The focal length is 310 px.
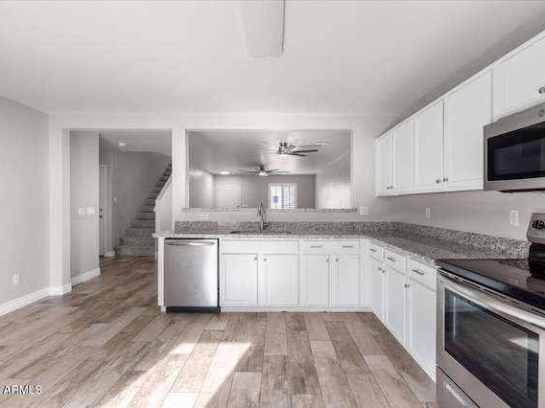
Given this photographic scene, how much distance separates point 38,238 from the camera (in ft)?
12.7

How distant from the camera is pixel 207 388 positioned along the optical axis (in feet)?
6.66

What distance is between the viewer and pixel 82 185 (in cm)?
484

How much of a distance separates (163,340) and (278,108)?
275cm

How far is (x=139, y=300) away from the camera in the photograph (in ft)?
12.8

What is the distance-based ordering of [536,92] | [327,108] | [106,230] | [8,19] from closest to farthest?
[536,92], [8,19], [327,108], [106,230]

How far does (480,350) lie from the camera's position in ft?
4.73

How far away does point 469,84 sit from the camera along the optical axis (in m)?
2.02

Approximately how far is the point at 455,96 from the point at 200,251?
2757 millimetres

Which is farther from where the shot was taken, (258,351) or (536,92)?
(258,351)

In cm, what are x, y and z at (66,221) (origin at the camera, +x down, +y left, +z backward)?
(24, 273, -413)

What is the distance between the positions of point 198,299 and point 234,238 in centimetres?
79

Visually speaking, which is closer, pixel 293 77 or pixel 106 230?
pixel 293 77

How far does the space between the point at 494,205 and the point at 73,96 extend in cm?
413

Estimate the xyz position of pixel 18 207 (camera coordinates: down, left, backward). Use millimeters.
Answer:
(39, 2906, -3571)

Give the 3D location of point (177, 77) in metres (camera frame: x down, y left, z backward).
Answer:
(-1.17, 0.87, -2.82)

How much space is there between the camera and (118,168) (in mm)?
7015

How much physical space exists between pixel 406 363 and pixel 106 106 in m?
4.06

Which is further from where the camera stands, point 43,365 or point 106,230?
point 106,230

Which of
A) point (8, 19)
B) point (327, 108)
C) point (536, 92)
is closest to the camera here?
point (536, 92)

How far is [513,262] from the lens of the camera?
171cm

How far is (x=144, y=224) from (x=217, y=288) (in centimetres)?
488

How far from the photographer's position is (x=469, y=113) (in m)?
2.02
